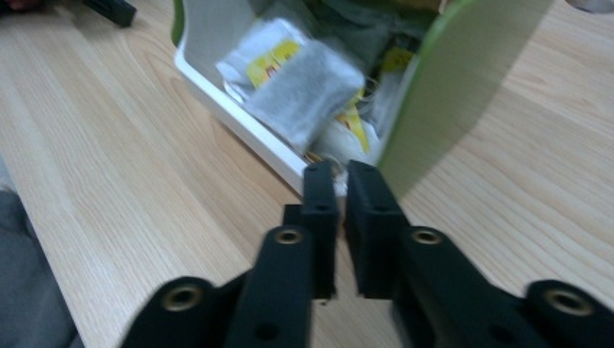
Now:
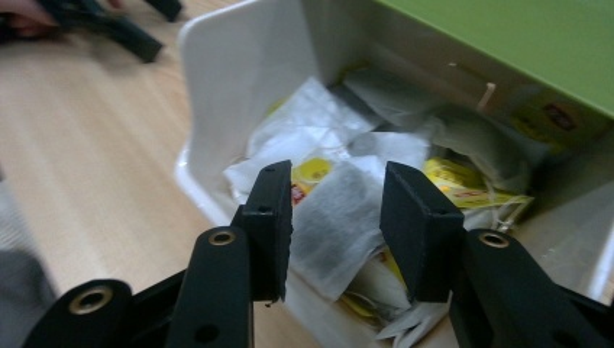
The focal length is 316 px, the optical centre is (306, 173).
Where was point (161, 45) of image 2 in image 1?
[135, 9]
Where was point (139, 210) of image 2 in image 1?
[103, 147]
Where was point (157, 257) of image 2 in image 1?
[114, 183]
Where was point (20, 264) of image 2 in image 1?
[8, 198]
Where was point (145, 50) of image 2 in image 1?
[121, 15]
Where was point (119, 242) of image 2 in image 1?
[83, 172]
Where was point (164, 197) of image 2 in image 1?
[126, 136]
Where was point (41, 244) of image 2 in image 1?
[17, 174]
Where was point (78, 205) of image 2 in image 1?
[52, 144]
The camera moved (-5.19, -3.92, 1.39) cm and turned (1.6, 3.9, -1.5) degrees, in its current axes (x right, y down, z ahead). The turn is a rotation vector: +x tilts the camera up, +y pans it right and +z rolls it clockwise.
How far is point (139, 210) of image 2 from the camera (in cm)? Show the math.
Same point in image 1: (103, 147)
Lens distortion: small
Without the rotation = (103, 147) rotated by (-1.6, -3.9, 1.5) degrees = (72, 149)
Parallax in x = 72 − 139 = -67 px
Pixels from centre = 72 − 306 = -234 px
Depth = (focal length × move right − pixels from centre × move ahead) / parallax = (316 × (-5.19) − (-234) × 1.39) / (-67) = (-1640.04 − (-325.26)) / (-67) = -1314.78 / (-67) = 19.6 cm
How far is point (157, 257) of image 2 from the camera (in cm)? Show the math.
Same point in image 1: (114, 183)
Lens distortion: small
Without the rotation = (114, 183) rotated by (-1.6, -3.9, 1.5) degrees = (83, 187)
Parallax in x = 83 − 157 = -74 px
Pixels from centre = 83 − 306 = -223 px
Depth = (focal length × move right − pixels from centre × move ahead) / parallax = (316 × (-5.19) − (-223) × 1.39) / (-74) = (-1640.04 − (-309.97)) / (-74) = -1330.07 / (-74) = 18.0 cm
